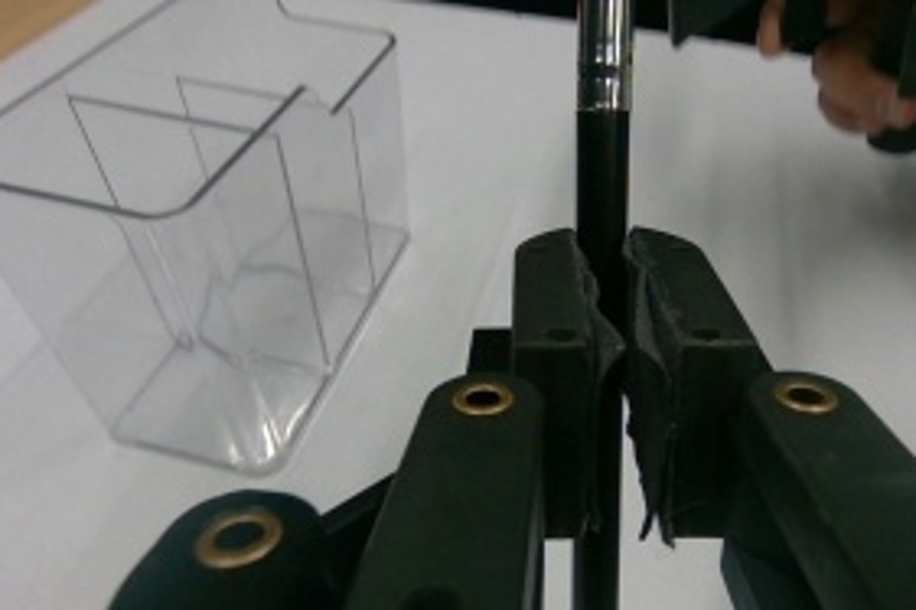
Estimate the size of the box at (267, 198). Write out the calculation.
Actual size ≈ 13.0 cm
Opposite edges: (49, 348), (396, 111)
Size in pixels = sqrt((396 - 49)^2 + (348 - 111)^2) = 420 px
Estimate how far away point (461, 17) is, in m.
0.452
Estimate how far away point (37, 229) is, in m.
0.157
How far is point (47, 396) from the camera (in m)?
0.235
